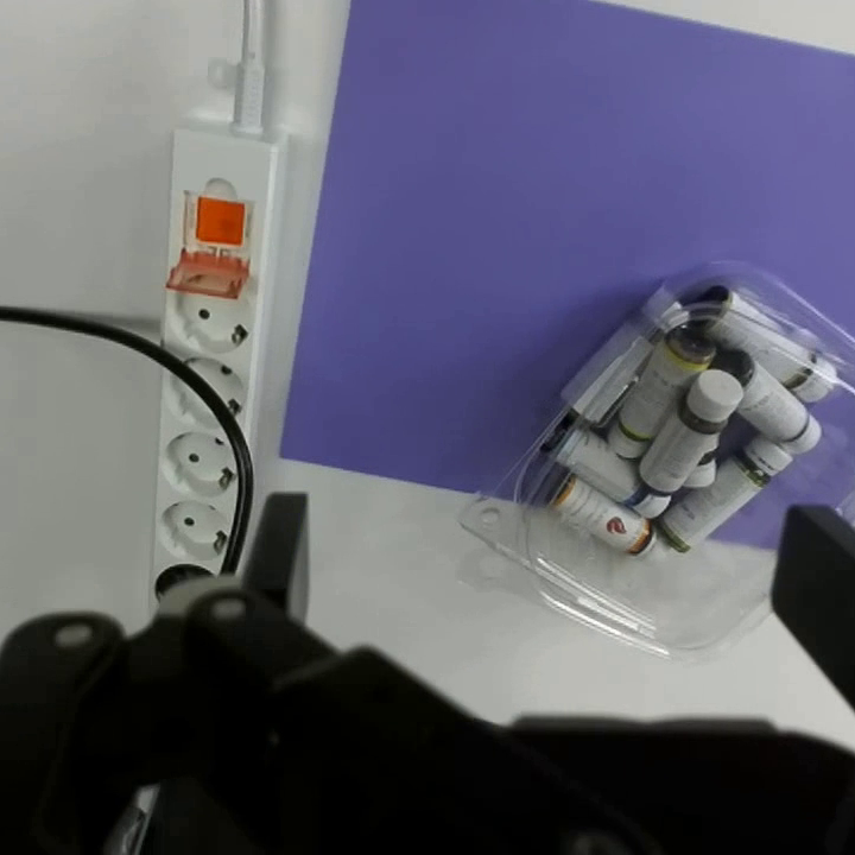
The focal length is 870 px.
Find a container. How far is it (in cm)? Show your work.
Location: (677, 601)
Edges: (576, 622), (825, 316)
Apparent span = √((825 - 576)² + (622 - 316)²) = 395 px
True span ≈ 22.5 cm
Distance from the camera = focal length × true span / apparent span = 870 × 22.5 / 395 = 49.6 cm
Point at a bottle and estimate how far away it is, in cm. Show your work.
Location: (708, 506)
Edges: (665, 543), (777, 445)
Apparent span = √((777 - 665)² + (543 - 445)²) = 149 px
True span ≈ 7.9 cm
Distance from the camera = focal length × true span / apparent span = 870 × 7.9 / 149 = 46.1 cm
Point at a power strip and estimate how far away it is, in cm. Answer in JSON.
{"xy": [222, 206], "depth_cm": 39.8}
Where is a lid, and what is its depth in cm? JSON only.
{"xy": [714, 396], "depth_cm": 40.2}
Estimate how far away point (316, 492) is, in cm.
50.9
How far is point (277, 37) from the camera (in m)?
0.400
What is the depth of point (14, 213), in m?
0.441
